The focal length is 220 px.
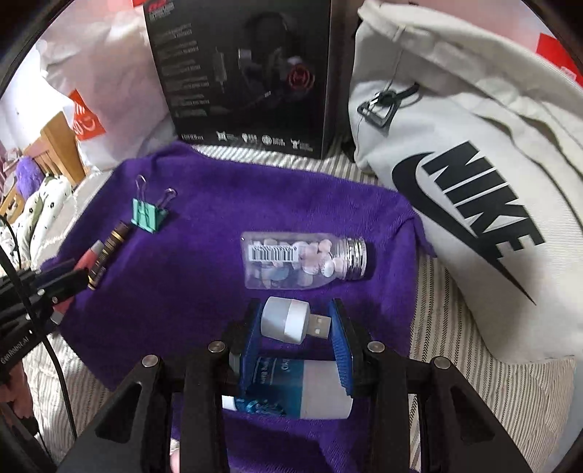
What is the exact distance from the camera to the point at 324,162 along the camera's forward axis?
0.242 meters

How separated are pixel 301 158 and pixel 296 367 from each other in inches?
8.57

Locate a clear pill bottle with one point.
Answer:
[302,260]

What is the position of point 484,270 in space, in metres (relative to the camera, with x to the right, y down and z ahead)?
(0.126, 0.015, 0.111)

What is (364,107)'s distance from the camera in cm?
16.0

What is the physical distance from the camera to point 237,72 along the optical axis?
168mm

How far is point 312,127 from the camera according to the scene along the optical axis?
20.8 centimetres

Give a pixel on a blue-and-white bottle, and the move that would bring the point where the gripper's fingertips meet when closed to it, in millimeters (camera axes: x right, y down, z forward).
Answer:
[310, 392], offset (6, 35, -36)

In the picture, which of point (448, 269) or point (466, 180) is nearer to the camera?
point (466, 180)

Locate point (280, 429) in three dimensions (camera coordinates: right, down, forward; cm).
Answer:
(-1.0, 11.3, 10.6)

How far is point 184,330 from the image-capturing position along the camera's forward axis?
0.464 feet

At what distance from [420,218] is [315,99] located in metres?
0.144

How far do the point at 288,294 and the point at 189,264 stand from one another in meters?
0.085

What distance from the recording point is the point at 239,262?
0.553ft

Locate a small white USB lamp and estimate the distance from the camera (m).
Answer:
(287,318), 0.104 m

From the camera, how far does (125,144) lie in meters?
0.220

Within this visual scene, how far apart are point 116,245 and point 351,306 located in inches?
8.79

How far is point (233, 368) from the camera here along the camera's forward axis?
0.223 feet

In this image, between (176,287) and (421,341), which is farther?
(176,287)

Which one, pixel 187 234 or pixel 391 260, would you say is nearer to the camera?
pixel 391 260
